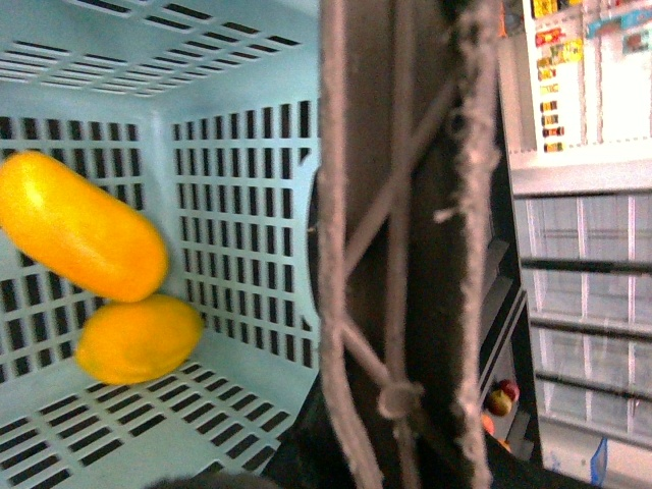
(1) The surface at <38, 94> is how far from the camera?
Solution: about 22.2 cm
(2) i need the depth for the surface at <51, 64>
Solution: about 20.0 cm
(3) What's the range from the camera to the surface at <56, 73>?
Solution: about 21.2 cm
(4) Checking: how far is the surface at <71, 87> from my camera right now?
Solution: about 22.6 cm
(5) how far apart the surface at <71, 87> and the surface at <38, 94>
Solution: about 1.7 cm
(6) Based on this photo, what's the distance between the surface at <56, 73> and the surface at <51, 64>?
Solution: about 1.3 cm
